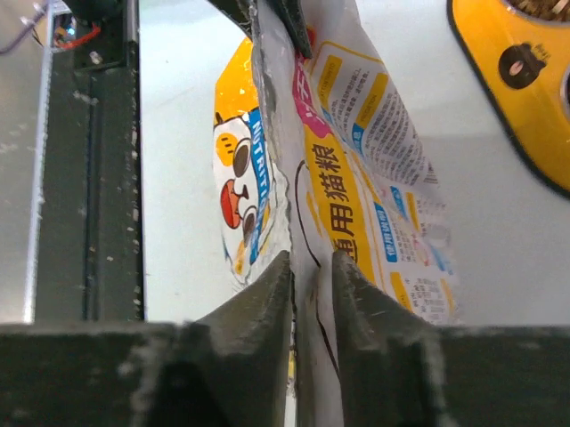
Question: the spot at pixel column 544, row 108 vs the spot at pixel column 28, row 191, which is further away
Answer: spot at pixel column 28, row 191

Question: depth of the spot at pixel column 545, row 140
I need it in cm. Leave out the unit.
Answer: 37.9

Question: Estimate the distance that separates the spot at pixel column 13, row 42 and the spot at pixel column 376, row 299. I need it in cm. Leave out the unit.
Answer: 68.1

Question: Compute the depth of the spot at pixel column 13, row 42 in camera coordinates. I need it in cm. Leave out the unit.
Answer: 57.0

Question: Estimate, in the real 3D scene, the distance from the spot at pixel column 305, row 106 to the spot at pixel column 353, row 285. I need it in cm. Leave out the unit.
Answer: 12.0

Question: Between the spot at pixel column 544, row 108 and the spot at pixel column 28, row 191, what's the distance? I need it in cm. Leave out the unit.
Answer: 59.8

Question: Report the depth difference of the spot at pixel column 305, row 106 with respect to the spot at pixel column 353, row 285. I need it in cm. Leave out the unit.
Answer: 9.3

